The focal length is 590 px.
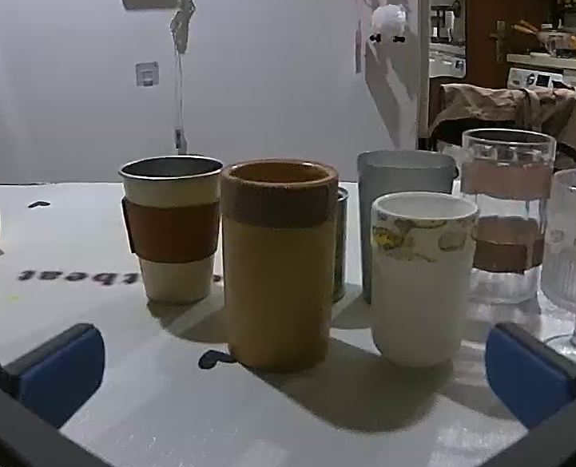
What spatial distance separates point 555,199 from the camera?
32.4 cm

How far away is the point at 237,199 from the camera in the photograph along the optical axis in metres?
0.34

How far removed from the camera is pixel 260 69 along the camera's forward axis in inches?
53.39

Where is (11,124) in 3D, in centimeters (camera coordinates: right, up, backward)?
(-70.2, 26.5, -137.6)

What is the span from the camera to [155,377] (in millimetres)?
354

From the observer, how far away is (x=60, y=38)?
4.312 ft

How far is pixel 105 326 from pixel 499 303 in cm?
29.7

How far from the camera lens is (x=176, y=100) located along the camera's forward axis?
137.4 cm

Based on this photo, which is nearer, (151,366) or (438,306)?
(438,306)

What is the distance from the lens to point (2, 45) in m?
1.31

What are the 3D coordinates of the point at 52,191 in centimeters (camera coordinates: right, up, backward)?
(-32.5, 5.3, -77.4)

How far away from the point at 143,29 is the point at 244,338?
114.0 cm

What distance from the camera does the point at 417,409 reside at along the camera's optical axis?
318mm

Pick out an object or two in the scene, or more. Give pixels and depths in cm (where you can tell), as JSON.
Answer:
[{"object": "glass tumbler", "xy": [507, 210]}, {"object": "white mug", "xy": [421, 274], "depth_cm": 33.0}, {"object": "grey cup", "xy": [403, 178], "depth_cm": 40.8}, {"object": "sleeved cup", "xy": [172, 238], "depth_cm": 43.1}]

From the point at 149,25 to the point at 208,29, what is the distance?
0.14 m

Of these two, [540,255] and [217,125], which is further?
[217,125]

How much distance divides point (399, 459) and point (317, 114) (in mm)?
1178

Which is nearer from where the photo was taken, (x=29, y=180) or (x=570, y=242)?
(x=570, y=242)
